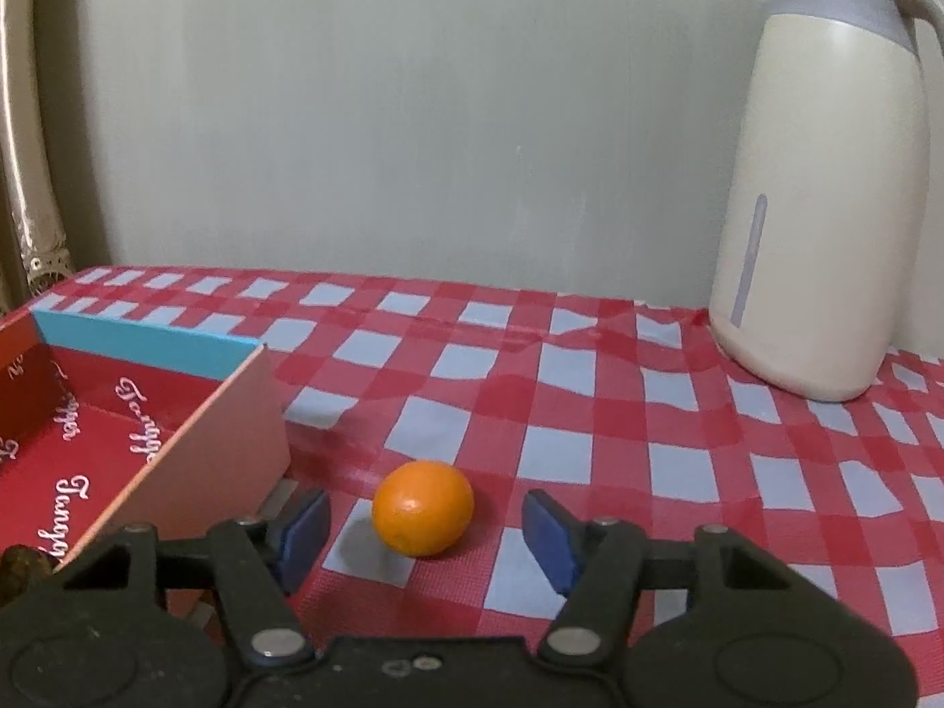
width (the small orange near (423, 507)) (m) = 0.03
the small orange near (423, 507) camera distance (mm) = 151
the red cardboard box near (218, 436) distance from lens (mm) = 146
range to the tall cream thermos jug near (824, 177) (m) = 0.17
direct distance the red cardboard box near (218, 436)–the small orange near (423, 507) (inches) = 3
